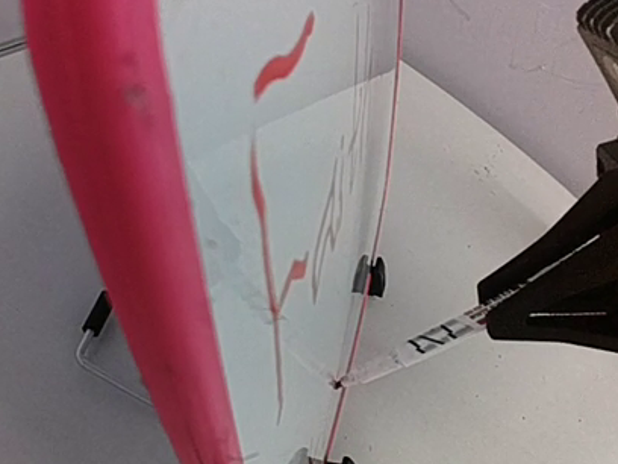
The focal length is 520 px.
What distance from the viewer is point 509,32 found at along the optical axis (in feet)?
2.16

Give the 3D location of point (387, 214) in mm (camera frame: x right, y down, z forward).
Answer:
(70, -16, 459)

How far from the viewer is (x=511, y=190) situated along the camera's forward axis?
1.973 feet

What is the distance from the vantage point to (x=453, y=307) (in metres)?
0.42

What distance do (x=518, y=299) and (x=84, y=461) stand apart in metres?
0.22

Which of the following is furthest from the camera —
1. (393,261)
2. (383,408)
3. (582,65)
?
(582,65)

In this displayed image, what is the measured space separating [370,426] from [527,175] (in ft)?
1.54

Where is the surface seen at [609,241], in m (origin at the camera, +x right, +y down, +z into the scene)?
(0.113, 0.003, 0.172)

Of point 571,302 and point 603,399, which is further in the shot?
point 603,399

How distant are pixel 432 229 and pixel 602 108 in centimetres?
38.2

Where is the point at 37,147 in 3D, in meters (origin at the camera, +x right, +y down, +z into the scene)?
(-0.203, -0.066, 0.348)

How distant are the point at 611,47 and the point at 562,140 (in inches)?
24.68

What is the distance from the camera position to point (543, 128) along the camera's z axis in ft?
2.29

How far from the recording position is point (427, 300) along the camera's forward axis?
407 mm

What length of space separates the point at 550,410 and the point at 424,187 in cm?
24.7

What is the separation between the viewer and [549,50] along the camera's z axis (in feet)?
2.11

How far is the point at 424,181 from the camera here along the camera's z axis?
52.4 cm

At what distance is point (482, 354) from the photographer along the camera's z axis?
39.4cm

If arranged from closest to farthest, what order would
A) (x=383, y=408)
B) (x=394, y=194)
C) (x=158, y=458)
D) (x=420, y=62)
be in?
1. (x=158, y=458)
2. (x=383, y=408)
3. (x=394, y=194)
4. (x=420, y=62)

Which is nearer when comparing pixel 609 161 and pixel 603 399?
pixel 609 161

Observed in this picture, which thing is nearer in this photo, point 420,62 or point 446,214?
point 446,214

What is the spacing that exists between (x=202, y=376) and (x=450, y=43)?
2.493ft

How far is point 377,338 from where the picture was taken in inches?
14.17
